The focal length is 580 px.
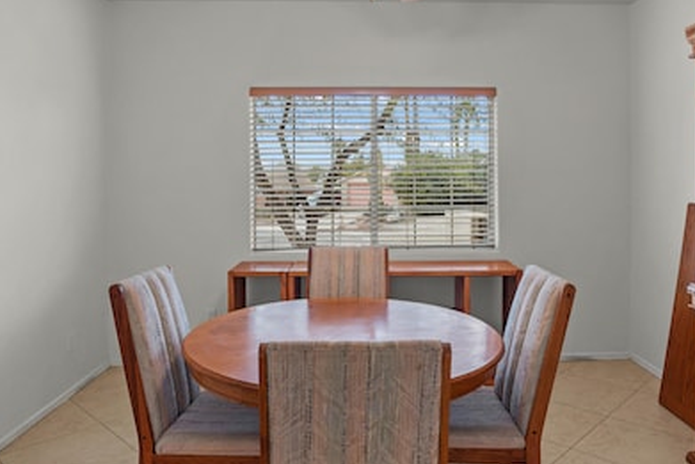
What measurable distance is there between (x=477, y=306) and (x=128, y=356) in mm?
2595

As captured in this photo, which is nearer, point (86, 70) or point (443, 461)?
point (443, 461)

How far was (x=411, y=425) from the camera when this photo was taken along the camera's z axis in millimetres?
1418

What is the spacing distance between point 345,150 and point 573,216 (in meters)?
1.66

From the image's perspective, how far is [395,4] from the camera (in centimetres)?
386

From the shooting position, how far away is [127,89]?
392 cm

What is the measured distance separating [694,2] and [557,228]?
1.63m

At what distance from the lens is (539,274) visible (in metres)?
2.21

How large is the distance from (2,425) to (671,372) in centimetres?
353

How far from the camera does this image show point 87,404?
348 cm

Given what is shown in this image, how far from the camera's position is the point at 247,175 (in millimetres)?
3978

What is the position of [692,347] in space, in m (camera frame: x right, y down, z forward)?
(1.90, 0.63, 3.17)

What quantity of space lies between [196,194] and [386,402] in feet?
9.51

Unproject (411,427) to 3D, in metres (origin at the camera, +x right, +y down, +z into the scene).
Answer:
(0.16, 0.47, 1.42)

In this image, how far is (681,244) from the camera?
3.39 meters

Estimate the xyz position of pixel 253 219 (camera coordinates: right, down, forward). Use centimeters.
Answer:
(-65, -10, 404)

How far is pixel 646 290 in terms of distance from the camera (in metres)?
3.83

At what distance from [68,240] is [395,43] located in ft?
7.99

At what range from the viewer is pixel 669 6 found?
3397 millimetres

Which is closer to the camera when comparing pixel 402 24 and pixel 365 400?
pixel 365 400

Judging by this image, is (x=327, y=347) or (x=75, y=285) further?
(x=75, y=285)
